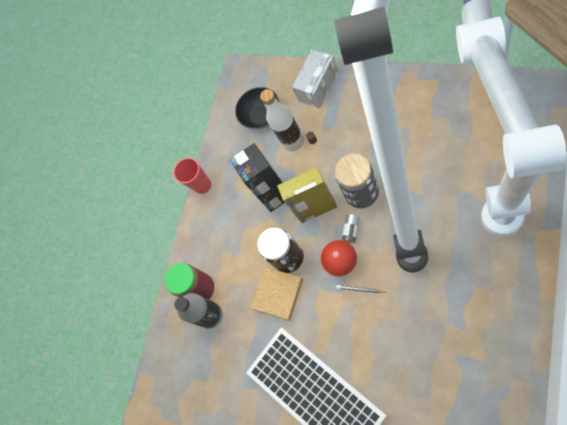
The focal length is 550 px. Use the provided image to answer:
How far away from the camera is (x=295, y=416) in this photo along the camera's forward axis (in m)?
1.203

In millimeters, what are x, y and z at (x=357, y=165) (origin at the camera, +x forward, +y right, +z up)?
(1210, 163, 104)

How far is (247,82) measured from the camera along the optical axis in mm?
1539

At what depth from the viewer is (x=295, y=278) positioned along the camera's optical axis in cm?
129.5

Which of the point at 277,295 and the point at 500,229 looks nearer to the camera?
the point at 500,229

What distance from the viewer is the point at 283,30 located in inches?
96.33

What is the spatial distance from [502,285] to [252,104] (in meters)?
0.785

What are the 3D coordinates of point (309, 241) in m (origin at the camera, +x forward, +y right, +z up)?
(1.339, 0.063, -0.070)

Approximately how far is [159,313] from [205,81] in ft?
4.490

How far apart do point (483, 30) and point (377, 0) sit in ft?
1.323

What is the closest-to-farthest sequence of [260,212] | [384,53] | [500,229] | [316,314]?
[384,53], [500,229], [316,314], [260,212]

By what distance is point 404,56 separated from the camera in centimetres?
224.1

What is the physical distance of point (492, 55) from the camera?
36.90 inches

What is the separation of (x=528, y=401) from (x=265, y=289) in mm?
611

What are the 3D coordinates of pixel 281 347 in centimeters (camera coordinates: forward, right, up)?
(125.7, -0.5, -30.7)

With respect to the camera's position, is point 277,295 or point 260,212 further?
point 260,212

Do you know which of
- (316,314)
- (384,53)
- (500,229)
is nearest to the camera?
(384,53)

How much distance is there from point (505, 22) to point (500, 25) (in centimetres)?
86.7

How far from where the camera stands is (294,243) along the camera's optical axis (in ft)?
4.108

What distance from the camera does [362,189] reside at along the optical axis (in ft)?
3.986

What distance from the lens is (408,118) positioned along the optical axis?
1.373m

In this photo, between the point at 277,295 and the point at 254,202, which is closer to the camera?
the point at 277,295

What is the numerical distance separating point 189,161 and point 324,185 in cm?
38.4
